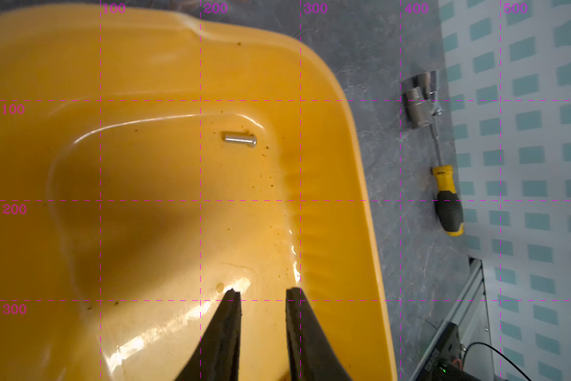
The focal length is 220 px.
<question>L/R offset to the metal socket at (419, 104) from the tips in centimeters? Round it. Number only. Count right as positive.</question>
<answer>+22</answer>
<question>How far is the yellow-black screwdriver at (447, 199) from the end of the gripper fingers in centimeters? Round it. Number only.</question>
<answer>39</answer>
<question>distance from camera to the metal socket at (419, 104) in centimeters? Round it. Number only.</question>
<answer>30</answer>
